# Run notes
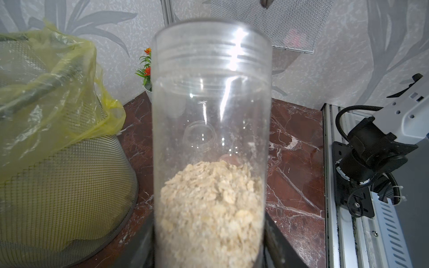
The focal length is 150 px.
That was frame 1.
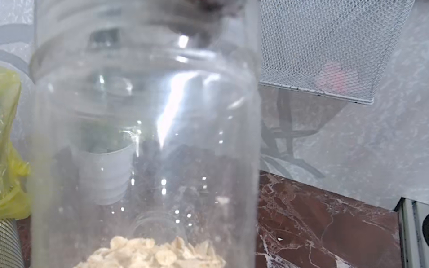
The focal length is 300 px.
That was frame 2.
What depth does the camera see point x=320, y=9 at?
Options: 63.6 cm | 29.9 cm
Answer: 63.6 cm
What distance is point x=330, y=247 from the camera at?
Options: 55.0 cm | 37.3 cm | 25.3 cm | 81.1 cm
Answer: 55.0 cm
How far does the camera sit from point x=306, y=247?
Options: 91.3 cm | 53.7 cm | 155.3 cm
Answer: 53.7 cm
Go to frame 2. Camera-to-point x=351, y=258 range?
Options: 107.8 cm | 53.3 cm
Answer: 53.3 cm
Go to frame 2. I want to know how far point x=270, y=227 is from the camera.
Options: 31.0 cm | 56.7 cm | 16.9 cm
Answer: 56.7 cm
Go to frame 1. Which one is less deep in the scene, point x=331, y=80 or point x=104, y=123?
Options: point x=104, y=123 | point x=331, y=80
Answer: point x=104, y=123
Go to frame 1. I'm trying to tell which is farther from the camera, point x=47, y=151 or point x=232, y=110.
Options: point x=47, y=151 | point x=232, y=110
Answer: point x=47, y=151
